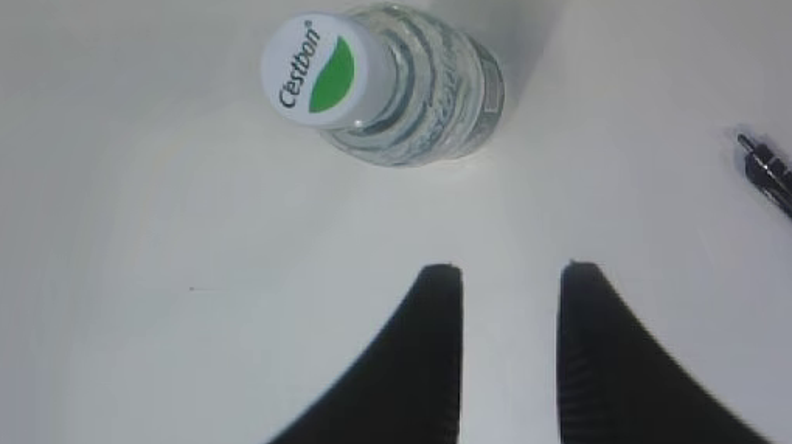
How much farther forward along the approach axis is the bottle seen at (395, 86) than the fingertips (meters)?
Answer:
0.109 m.
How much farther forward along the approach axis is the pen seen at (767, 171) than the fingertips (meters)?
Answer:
0.216 m.
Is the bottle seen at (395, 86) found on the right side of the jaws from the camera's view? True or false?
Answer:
False.
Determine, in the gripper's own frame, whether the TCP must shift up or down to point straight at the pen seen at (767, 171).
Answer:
Down.
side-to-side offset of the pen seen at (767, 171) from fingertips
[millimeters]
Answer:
120 mm to the right.
